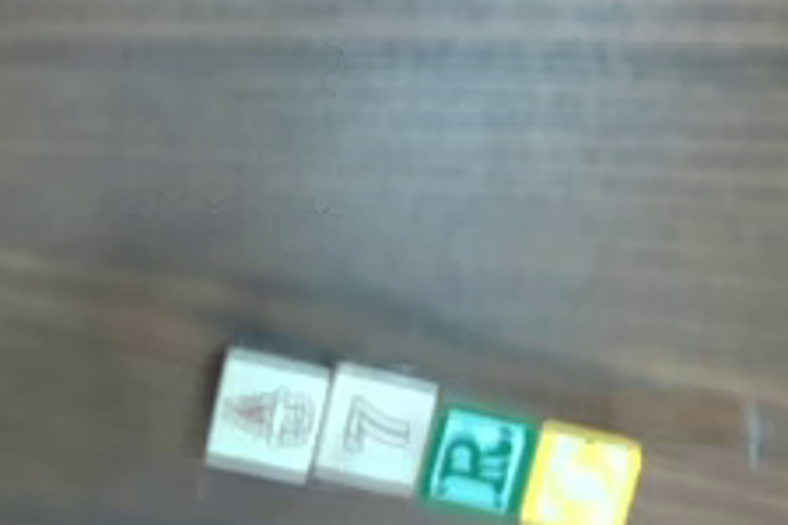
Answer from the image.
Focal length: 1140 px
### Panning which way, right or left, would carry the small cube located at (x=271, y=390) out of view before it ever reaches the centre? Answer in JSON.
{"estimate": "right"}

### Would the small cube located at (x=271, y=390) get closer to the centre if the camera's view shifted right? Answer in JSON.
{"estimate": "no"}

